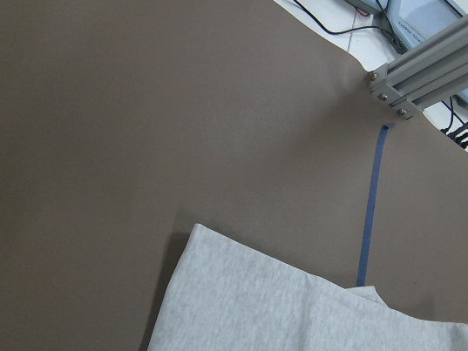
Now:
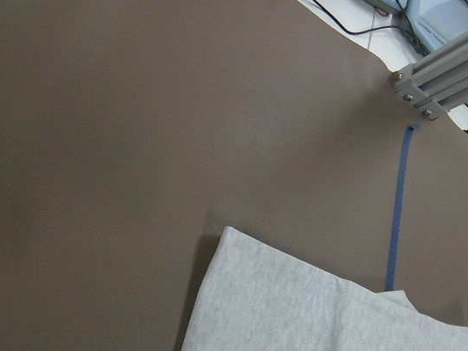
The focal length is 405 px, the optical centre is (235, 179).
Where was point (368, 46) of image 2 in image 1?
[347, 46]
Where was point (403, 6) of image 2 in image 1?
[384, 6]
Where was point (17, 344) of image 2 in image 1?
out of view
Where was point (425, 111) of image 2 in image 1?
[400, 110]
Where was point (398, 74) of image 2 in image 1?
[373, 74]
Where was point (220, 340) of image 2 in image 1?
[188, 335]
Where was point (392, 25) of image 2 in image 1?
[373, 25]
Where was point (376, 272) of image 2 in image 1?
[348, 268]
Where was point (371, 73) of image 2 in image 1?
[347, 73]
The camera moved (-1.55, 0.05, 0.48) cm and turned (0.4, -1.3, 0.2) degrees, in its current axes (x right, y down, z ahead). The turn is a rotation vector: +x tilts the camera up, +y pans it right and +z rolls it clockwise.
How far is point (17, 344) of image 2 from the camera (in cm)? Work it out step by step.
In image 1: out of view, so can't triangulate
Depth: about 22.0 cm
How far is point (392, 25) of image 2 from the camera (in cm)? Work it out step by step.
In image 1: (373, 25)
Lens distortion: small
Corrected for the turn = (373, 25) rotated by (-0.4, 1.3, -0.2) degrees = (382, 27)
Parallax in x = 382 - 392 = -10 px
Pixels from centre = 382 - 235 = 147 px
Depth = (focal length * move right - pixels from centre * move ahead) / parallax = (405 * (-1.55) - 147 * 0.48) / (-10) = (-627.75 - 70.56) / (-10) = -698.31 / (-10) = 69.8 cm
